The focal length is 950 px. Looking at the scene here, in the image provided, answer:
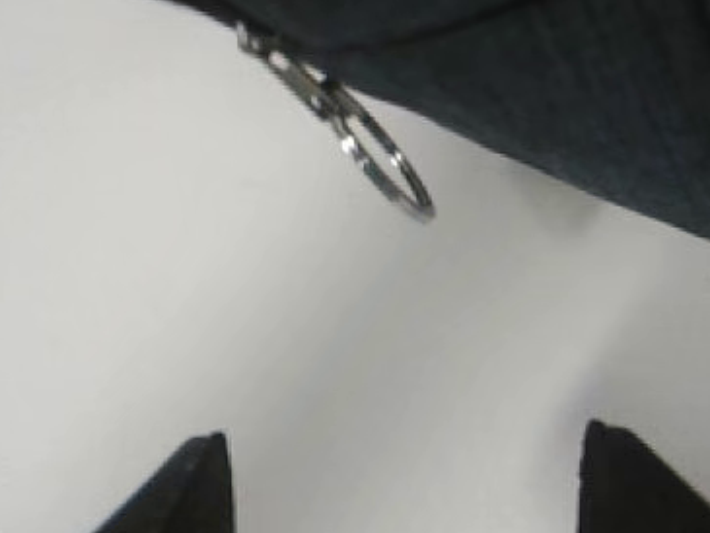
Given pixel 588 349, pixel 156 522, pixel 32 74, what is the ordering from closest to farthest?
pixel 156 522 → pixel 588 349 → pixel 32 74

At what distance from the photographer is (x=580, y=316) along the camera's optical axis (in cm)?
20.3

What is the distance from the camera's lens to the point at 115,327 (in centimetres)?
27.8

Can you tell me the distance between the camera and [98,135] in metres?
0.31

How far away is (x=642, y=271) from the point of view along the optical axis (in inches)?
7.82

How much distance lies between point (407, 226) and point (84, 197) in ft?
0.39

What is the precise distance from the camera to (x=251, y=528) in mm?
232

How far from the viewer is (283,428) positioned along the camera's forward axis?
0.24m

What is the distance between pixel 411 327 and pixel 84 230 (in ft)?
0.40

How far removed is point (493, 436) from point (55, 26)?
0.22 meters

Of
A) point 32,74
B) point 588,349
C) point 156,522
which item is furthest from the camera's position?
point 32,74

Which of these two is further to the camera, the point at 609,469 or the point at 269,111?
the point at 269,111

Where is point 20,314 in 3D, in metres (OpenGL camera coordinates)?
(-0.103, -0.015, -0.303)

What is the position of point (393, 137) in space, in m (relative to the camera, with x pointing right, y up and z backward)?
(0.010, 0.033, -0.245)

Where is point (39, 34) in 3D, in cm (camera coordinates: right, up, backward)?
(-10.9, 8.1, -34.3)

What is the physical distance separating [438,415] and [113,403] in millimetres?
102

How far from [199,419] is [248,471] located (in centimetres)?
2.3

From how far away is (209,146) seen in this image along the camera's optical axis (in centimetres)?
28.2

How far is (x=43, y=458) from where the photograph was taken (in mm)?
277

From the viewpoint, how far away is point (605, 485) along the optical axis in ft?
0.33

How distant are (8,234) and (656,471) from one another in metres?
0.26

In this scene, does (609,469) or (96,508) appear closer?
(609,469)
